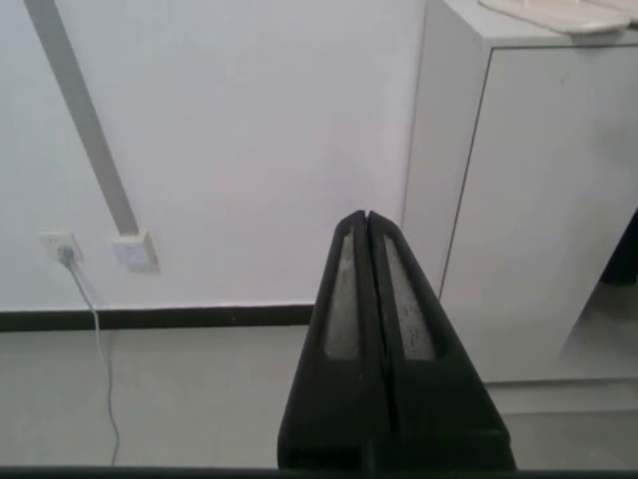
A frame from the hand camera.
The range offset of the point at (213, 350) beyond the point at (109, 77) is 28.1 centimeters.
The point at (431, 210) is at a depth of 58.3 centimeters.
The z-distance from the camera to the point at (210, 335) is 93.0 centimeters.
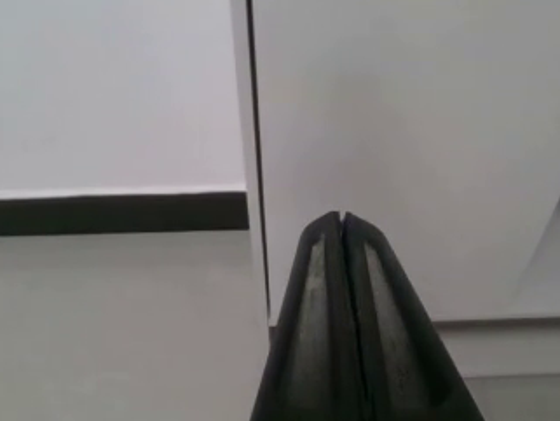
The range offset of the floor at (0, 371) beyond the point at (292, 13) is 30.0 centimeters.
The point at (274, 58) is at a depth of 31.5 centimeters.
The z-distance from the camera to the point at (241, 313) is 64.3 centimeters.
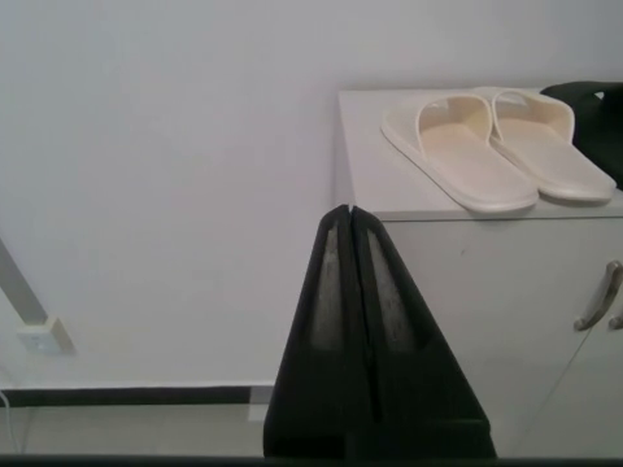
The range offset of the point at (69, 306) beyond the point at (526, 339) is 30.1 centimeters.
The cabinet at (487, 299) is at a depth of 34.8 centimeters.
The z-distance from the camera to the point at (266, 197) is 57.3 centimeters.
